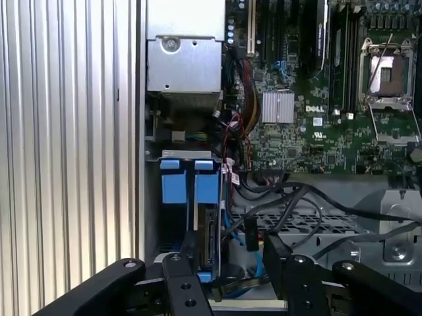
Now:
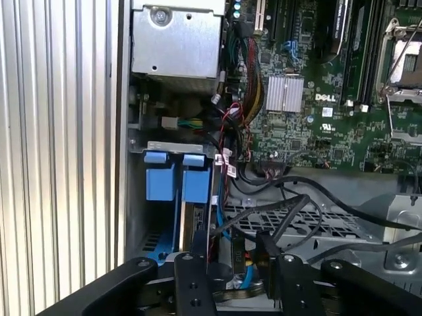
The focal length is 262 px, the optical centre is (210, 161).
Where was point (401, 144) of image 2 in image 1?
[387, 147]
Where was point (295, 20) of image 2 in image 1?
[282, 43]
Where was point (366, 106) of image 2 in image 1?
[351, 114]
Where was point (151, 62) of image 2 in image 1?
[164, 82]
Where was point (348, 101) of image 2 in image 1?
[335, 110]
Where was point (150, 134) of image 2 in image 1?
[161, 146]
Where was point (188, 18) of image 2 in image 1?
[194, 44]
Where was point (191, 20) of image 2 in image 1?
[196, 45]
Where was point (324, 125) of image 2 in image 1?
[315, 133]
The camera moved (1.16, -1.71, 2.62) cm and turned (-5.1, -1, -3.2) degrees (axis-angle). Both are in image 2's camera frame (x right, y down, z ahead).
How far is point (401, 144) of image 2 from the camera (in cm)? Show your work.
Match in image 1: (387, 147)
Lens distortion: small
Corrected for the turn = (387, 147) rotated by (5.1, 1, 3.2) degrees = (396, 133)
Disparity in y = 133 - 144 = -11 px
Pixels from centre = 133 - 161 = -28 px
Depth = (focal length · move down - pixels from centre · move ahead) / disparity = (262 · (-1.71) - (-28) · 2.62) / (-11) = (-448.02 - (-73.36)) / (-11) = -374.66 / (-11) = 34.1 cm
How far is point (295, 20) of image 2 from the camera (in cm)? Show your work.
Match in image 1: (282, 43)
Lens distortion: small
Corrected for the turn = (282, 43) rotated by (5.1, 1, 3.2) degrees = (298, 18)
Disparity in x = 298 - 295 = 3 px, too small to triangulate
Estimated depth ≈ 31.7 cm
